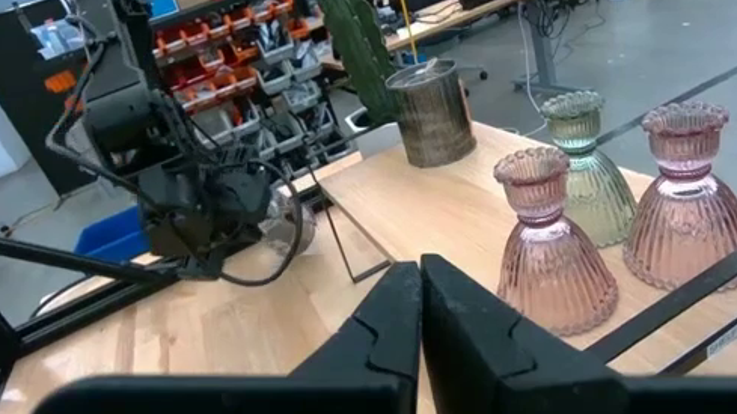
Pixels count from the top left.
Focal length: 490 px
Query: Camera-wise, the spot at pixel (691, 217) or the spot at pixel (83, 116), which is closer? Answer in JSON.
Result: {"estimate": "spot at pixel (691, 217)"}
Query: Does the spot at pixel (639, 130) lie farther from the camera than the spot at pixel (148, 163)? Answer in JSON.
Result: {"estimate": true}
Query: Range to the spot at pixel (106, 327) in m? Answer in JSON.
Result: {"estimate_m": 0.731}
